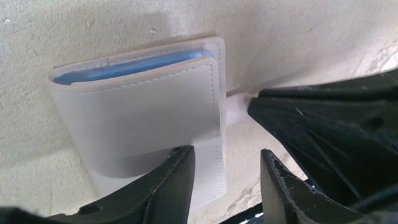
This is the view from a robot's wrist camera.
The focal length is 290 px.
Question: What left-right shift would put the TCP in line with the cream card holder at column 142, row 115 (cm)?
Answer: 3.6 centimetres left

